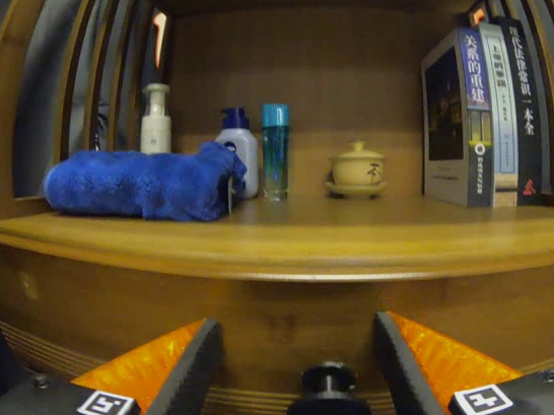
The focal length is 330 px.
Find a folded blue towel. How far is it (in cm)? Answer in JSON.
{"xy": [143, 184], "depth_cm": 24.5}
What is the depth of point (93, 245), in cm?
16.9
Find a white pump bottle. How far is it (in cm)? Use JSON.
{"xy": [156, 120], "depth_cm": 44.7}
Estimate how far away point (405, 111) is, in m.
0.524
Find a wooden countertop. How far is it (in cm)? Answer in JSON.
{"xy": [331, 237], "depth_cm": 21.2}
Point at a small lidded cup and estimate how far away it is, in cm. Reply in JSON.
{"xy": [357, 170], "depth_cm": 44.6}
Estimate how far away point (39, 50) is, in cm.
70.7
